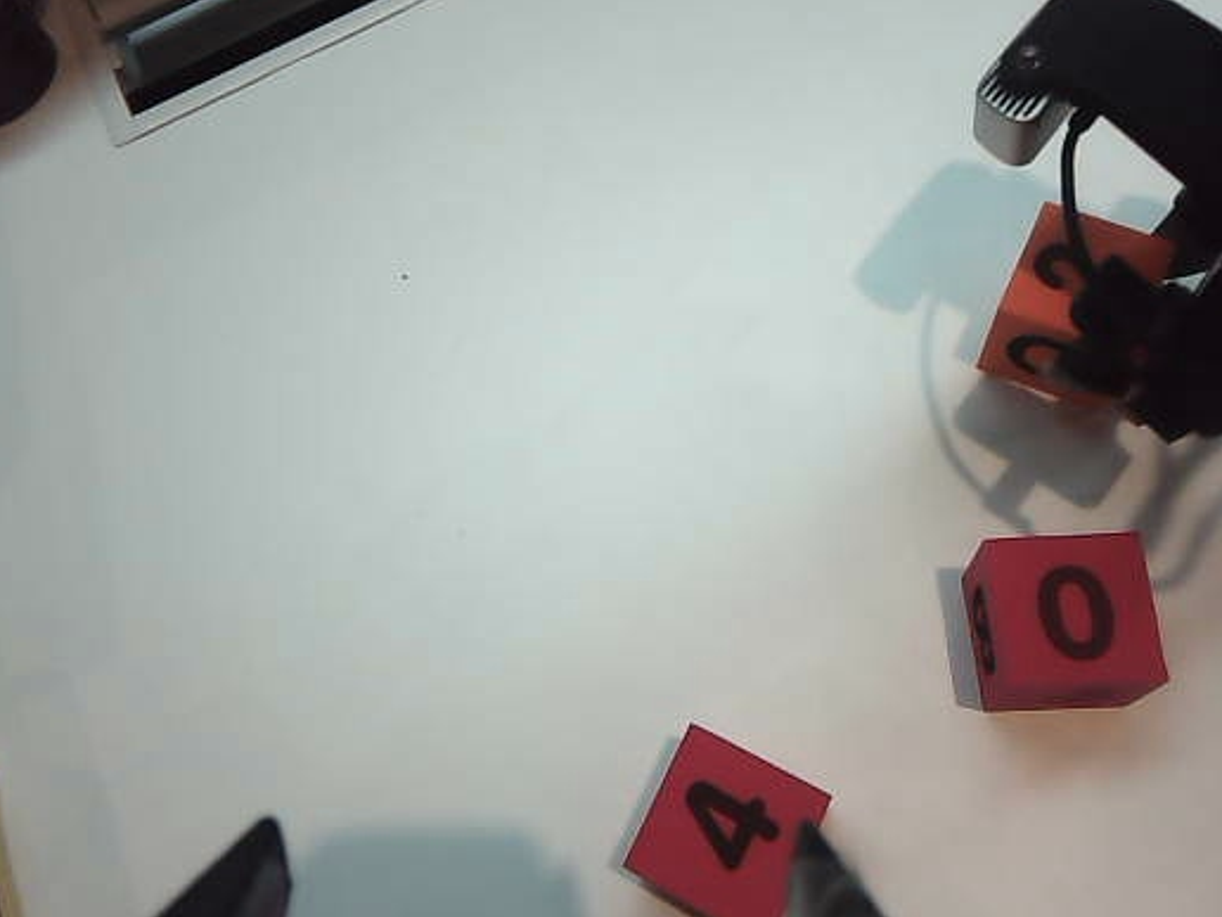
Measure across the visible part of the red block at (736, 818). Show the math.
Actual size ≈ 5.0 cm
Endpoints: (691, 910), (765, 762)
Apparent size = √((765 - 691)² + (910 - 762)²) = 165 px
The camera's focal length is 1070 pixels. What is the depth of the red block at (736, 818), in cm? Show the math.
Depth = focal length · actual size / apparent size = 1070 · 5.0 / 165 = 32.4 cm
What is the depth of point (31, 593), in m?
0.463
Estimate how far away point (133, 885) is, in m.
0.410
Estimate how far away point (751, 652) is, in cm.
41.4
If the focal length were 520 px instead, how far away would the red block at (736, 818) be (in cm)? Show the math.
Depth = focal length · actual size / apparent size = 520 · 5.0 / 165 = 15.8 cm
